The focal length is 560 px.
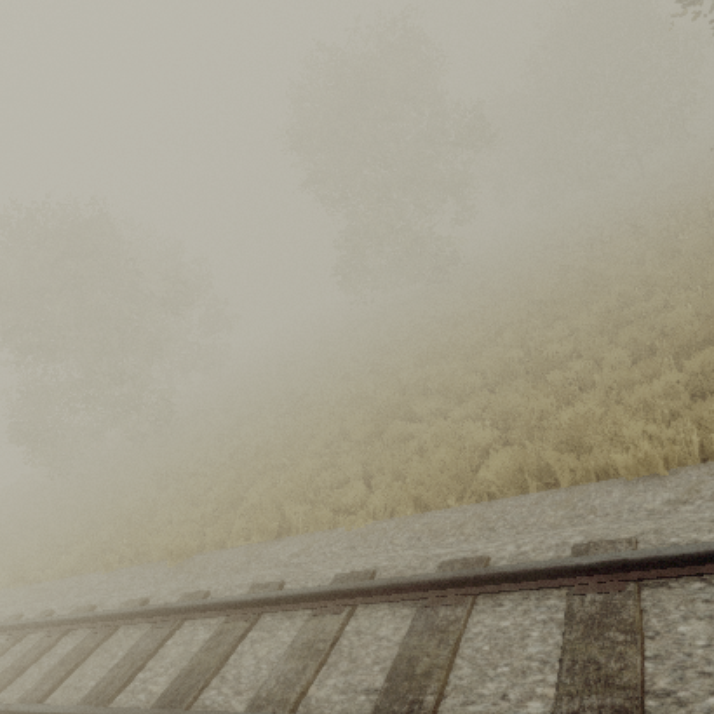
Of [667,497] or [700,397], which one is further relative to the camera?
[700,397]

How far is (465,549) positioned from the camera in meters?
6.11

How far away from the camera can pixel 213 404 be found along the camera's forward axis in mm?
28884

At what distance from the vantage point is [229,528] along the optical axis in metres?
11.1

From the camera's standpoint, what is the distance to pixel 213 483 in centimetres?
1504

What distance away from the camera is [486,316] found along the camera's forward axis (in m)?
18.5

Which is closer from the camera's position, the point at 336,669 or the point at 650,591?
the point at 650,591

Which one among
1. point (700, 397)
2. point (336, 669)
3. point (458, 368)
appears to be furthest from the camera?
point (458, 368)

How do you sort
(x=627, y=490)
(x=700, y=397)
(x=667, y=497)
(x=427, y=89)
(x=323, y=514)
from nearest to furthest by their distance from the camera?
(x=667, y=497), (x=627, y=490), (x=700, y=397), (x=323, y=514), (x=427, y=89)

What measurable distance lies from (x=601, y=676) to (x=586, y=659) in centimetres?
19

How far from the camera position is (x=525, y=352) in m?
13.4

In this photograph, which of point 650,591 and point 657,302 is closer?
point 650,591

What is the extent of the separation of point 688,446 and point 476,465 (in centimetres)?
320

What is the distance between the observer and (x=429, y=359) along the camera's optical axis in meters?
16.2

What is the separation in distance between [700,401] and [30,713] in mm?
9025

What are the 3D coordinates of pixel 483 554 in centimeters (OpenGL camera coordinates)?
(129, -199, -584)

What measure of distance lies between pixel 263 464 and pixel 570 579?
9.81 metres

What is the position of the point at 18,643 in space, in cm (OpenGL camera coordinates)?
(-553, -463, -942)

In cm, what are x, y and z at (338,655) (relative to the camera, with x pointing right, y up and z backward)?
(-17, -277, -541)

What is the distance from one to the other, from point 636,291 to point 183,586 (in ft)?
38.4

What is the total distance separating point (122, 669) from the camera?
6901 mm
